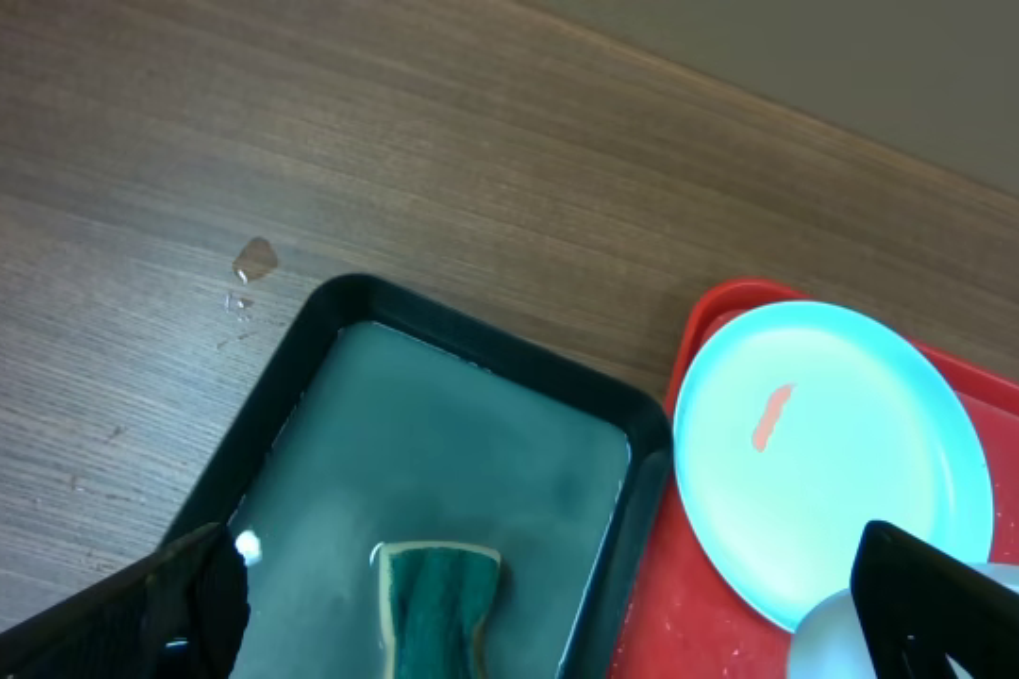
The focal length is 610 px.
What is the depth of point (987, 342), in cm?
40.2
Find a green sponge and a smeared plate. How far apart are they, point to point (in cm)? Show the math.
Green sponge: at (438, 574), depth ≈ 27.1 cm
Smeared plate: at (827, 444), depth ≈ 34.7 cm
Difference in the image plane ≈ 21.2 cm
Depth difference = 34.7 - 27.1 = 7.6 cm
Total distance = √(difference in the image plane² + depth difference²) = √(21.2² + 7.6²) = 22.5 cm
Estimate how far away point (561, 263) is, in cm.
36.3
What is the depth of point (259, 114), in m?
0.364
